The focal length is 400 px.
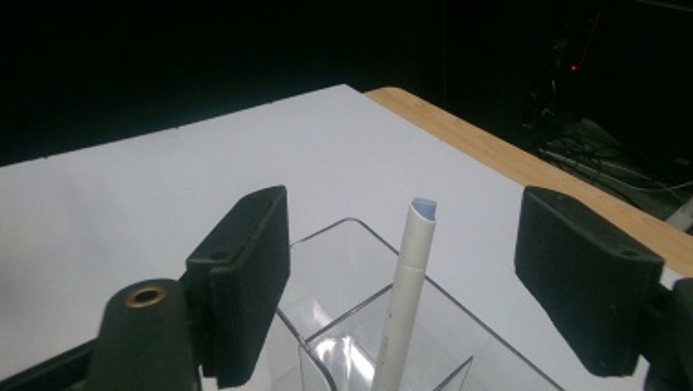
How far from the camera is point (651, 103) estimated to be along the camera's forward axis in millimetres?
1503

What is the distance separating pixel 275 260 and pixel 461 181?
35.4 centimetres

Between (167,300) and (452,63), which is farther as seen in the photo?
(452,63)

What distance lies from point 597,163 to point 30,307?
198.4 centimetres

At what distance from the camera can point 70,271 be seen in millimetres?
302

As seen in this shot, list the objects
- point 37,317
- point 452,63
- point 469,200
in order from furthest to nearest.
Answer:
point 452,63, point 469,200, point 37,317

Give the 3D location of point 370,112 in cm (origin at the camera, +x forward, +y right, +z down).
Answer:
(53.9, 3.3, -11.3)

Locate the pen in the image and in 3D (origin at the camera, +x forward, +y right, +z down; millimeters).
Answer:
(408, 271), at (165, 26, 32)

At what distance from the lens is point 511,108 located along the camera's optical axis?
1.61 meters

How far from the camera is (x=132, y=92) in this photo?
0.54 meters

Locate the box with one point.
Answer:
(341, 335)

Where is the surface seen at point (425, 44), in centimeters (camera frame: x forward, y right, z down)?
(139.6, 28.1, -53.9)

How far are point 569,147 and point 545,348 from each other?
1864 millimetres

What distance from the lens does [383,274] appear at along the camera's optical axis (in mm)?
201

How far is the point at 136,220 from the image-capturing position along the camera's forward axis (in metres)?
0.35

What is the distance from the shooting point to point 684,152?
4.645ft

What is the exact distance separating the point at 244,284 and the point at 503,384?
13.4 centimetres

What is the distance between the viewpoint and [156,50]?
0.54 m

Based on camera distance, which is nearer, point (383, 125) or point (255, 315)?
point (255, 315)
